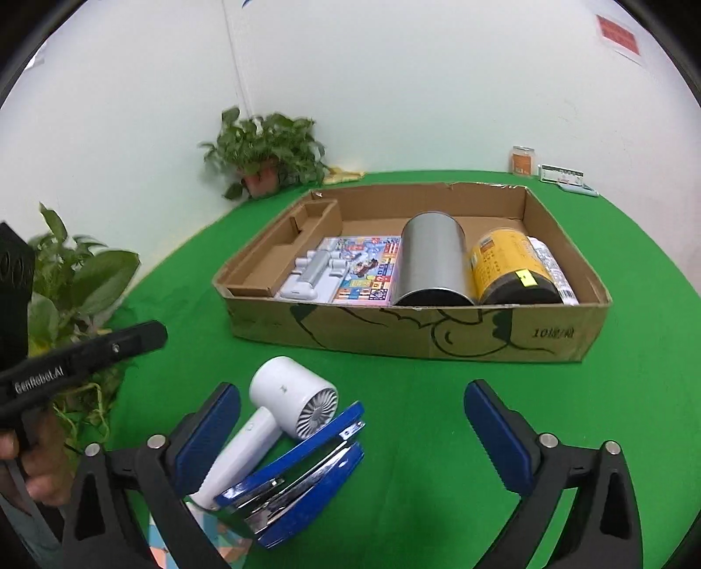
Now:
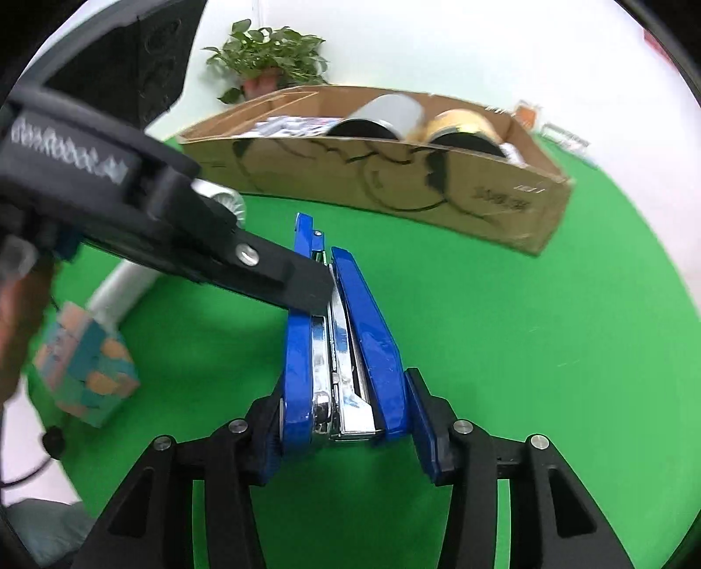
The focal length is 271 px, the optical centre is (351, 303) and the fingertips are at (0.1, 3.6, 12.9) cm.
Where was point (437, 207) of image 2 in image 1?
[500, 350]
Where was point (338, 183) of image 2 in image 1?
[408, 342]
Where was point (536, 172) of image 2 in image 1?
[585, 306]
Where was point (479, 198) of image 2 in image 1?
[537, 336]
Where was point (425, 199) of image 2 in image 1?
[490, 346]
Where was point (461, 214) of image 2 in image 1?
[520, 350]
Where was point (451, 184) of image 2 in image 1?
[514, 331]
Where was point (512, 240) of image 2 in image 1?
[561, 359]
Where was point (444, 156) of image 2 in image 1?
[510, 313]
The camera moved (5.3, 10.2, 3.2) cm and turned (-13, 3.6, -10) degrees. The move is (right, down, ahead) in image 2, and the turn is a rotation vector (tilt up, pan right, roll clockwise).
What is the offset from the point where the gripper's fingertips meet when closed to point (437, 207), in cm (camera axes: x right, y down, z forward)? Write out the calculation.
Match in image 1: (500, 350)
Lens distortion: too large to triangulate
Depth by eye ≈ 22.4 cm
Right of the camera ≈ 7.7 cm
Down from the camera ≈ -8.6 cm
From the fingertips = (right, down, depth) - fingertips = (7.7, -8.6, 22.4) - (0.1, 3.6, 12.9) = (7.6, -12.2, 9.5) cm
Between the fingers? no
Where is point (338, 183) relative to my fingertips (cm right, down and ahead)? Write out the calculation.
Match in image 1: (408, 342)
Lens distortion: too large to triangulate
Depth by eye ≈ 24.0 cm
Right of the camera ≈ -1.2 cm
Down from the camera ≈ -11.5 cm
From the fingertips = (right, down, depth) - fingertips = (-1.2, -11.5, 24.0) - (0.1, 3.6, 12.9) = (-1.3, -15.1, 11.1) cm
Between the fingers? no
